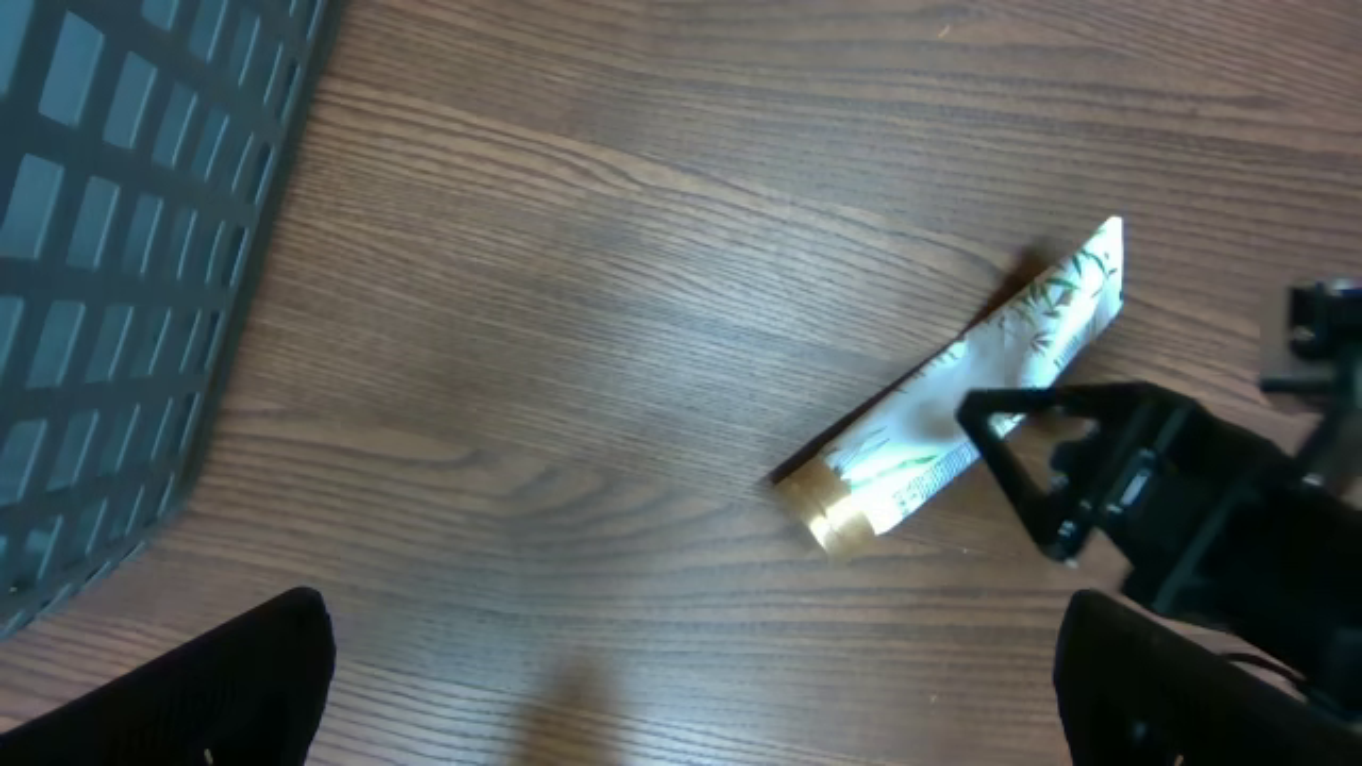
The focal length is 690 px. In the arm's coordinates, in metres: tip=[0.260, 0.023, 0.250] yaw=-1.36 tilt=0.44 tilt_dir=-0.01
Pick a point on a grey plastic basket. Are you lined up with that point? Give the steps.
Grey plastic basket: at (154, 86)
Where the gripper would land: (627, 438)
Error right in the picture ≈ -0.143 m
Error up in the picture ≈ 0.115 m
Picture right, in the arm's axes = (cos(yaw), sin(yaw)) = (cos(-1.36), sin(-1.36)) = (0.209, -0.978)
Picture up, in the arm's axes = (-sin(yaw), cos(yaw)) = (0.978, 0.209)
Move = error right × picture right + error up × picture up = -0.143 × (0.209, -0.978) + 0.115 × (0.978, 0.209) = (0.083, 0.164) m
New position = tip + move = (0.260, 0.023) + (0.083, 0.164) = (0.343, 0.187) m
Length of the move = √(0.083² + 0.164²) = 0.184 m
Lined up (within 0.02 m)? 0.184 ≥ 0.02, so no
